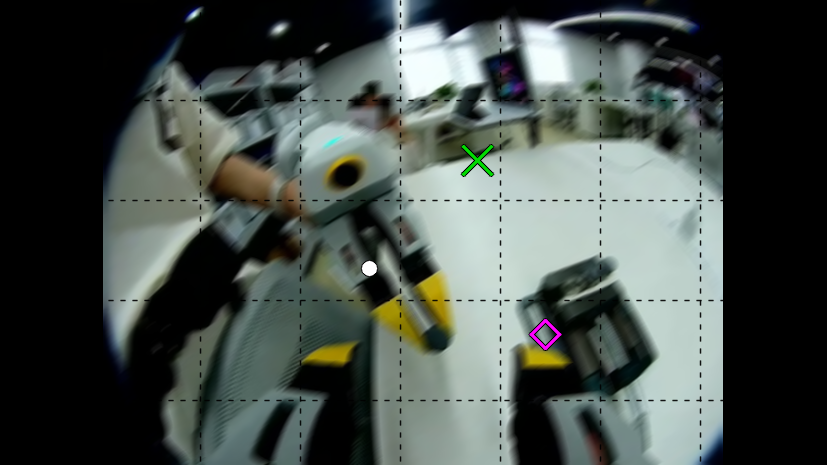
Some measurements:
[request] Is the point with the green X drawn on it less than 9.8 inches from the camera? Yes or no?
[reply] no
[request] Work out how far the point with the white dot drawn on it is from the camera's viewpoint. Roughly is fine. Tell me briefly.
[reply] About 6 inches from the camera.
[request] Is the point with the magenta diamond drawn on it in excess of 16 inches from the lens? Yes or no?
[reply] no
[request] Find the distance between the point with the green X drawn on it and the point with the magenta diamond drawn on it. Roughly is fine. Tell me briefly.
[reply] About 21 inches.
